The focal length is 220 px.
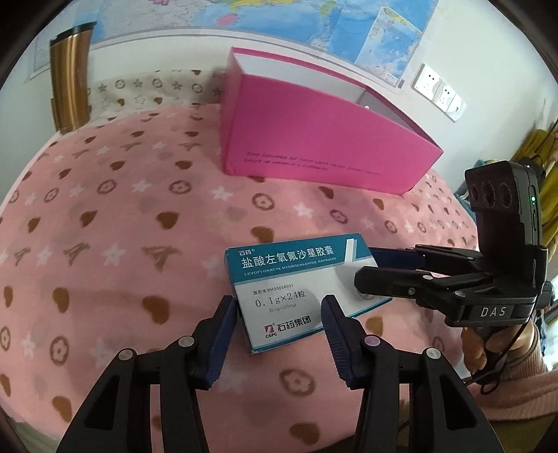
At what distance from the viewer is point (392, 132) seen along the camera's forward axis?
0.628 feet

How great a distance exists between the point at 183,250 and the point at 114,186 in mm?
108

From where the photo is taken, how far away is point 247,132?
0.558 feet

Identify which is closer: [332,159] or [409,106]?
[332,159]

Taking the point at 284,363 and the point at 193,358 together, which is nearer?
the point at 193,358

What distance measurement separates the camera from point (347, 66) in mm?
320

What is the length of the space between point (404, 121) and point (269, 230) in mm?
319

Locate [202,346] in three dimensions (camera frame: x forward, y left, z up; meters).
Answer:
(0.072, 0.030, -0.039)

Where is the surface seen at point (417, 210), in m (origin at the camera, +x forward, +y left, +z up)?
(0.289, -0.218, 0.055)

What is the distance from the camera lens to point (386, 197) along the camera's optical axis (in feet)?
0.90

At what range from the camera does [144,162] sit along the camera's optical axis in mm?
183

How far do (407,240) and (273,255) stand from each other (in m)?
0.19

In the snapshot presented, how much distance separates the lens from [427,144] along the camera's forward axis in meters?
0.21

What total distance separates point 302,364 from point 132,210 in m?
0.17

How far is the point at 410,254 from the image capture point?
163 millimetres

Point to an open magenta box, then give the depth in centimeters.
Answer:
[314,139], 19.0 centimeters

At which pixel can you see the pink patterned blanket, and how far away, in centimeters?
[122, 216], 14.1 centimeters

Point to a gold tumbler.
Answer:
[70,80]

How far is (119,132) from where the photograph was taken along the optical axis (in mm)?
205
